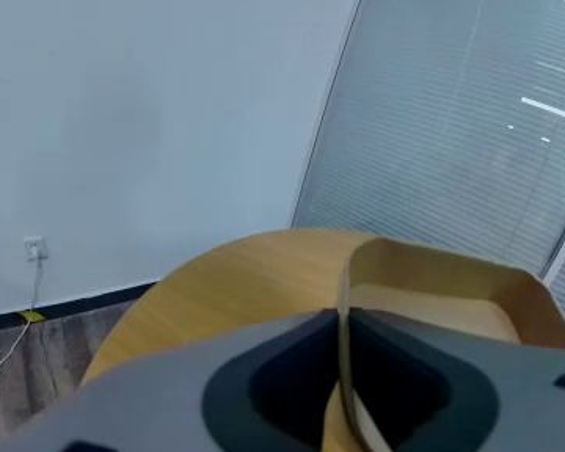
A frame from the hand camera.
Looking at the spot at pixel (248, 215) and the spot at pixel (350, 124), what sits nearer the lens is the spot at pixel (350, 124).
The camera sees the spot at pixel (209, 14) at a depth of 61.8 cm.
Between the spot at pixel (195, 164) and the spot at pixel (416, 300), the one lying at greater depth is the spot at pixel (195, 164).
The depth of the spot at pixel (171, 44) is 61.5 cm.
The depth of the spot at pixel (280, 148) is 98.7 cm.
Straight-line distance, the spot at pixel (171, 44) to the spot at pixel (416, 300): 89.6 cm.
